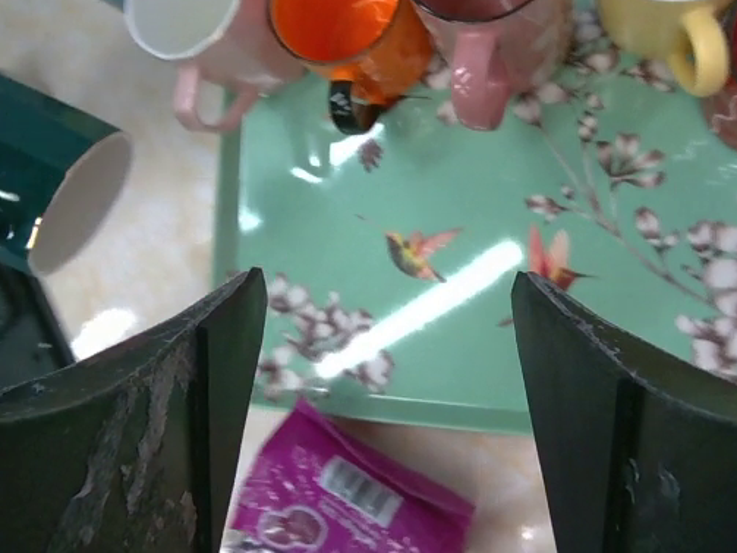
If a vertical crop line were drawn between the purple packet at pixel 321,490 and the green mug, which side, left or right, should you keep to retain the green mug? Left
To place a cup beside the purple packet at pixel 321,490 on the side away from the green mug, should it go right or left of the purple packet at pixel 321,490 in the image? Right
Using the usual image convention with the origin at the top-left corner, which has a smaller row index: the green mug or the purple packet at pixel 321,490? The green mug
